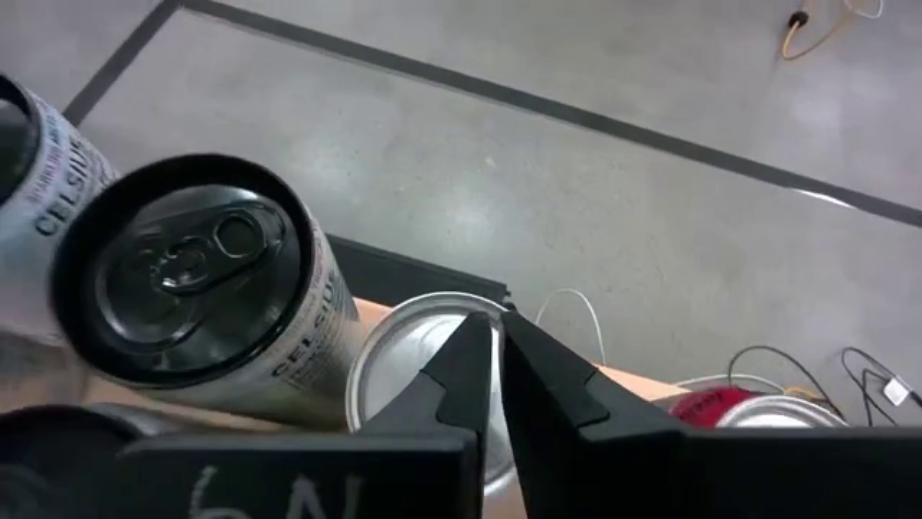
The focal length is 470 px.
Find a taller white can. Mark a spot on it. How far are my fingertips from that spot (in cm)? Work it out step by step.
Where the fingertips would meet: pixel (503, 335), depth ~ 10.9 cm
Taller white can: pixel (202, 294), depth ~ 10.0 cm
Forward = object depth - fingertip depth = 10.0 - 10.9 = -0.9 cm
Right of the fingertips ~ -6.5 cm
Down from the fingertips ~ -1.0 cm
Total distance = sqrt(forward**2 + right**2 + down**2) = sqrt((-0.9)**2 + (-6.5)**2 + (-1.0)**2) = 6.6 cm
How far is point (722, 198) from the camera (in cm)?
149.7
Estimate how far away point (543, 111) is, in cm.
157.6
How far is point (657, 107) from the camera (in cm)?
163.0
